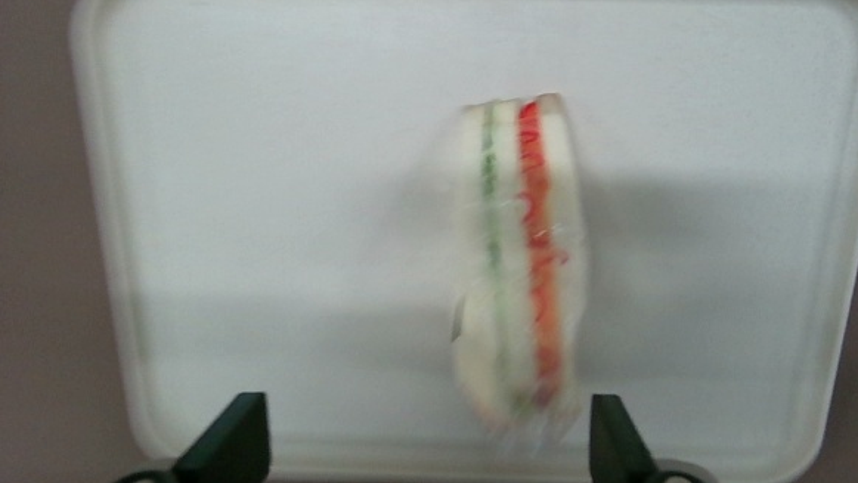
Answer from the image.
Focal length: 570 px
To grasp the tray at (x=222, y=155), the jaws have to slide left.
To grasp the sandwich, the jaws have to slide right.
Measured from the camera, the tray is 28.6cm away.
